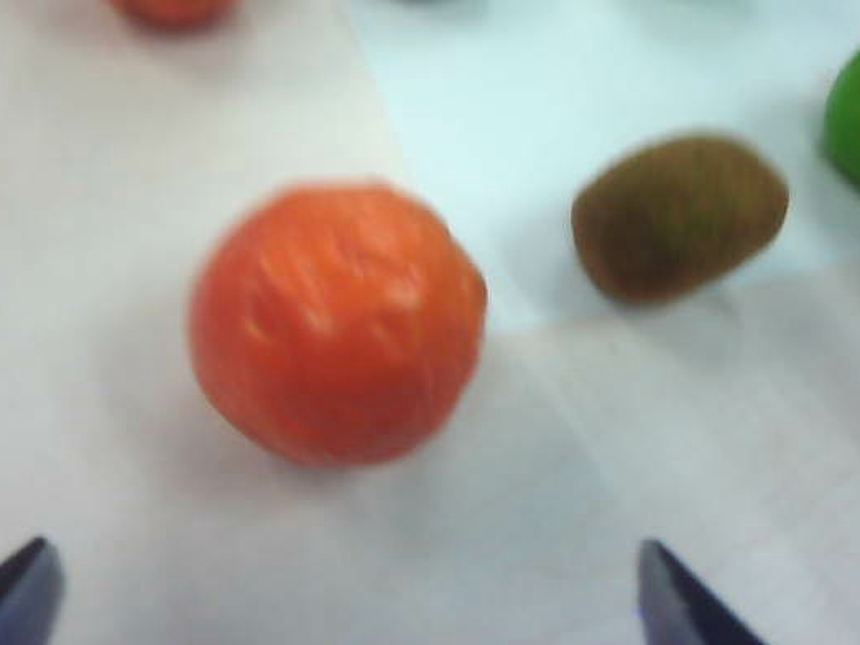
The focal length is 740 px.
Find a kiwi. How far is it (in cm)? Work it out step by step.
Position in the image: (693, 204)
Endpoints: (582, 262), (770, 168)
Size in the image = √((770 − 582)² + (262 − 168)²) = 210 px
True size ≈ 6.5 cm
Depth = focal length × true size ÷ size in the image = 740 × 6.5 ÷ 210 = 22.9 cm
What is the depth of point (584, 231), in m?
0.244
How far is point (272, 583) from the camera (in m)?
0.190
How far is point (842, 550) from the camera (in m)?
0.220
